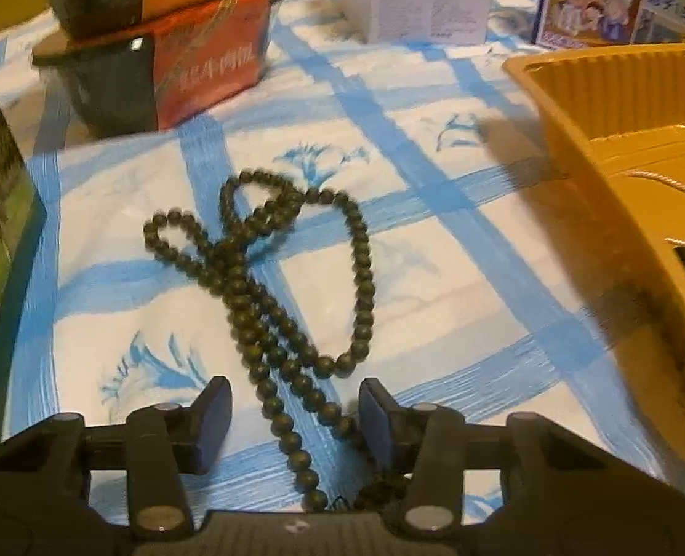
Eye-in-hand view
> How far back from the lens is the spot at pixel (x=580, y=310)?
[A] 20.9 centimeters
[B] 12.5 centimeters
A
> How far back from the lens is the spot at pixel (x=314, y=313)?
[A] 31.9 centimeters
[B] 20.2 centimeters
B
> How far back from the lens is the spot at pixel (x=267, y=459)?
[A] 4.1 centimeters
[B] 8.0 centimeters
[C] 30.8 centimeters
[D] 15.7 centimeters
D
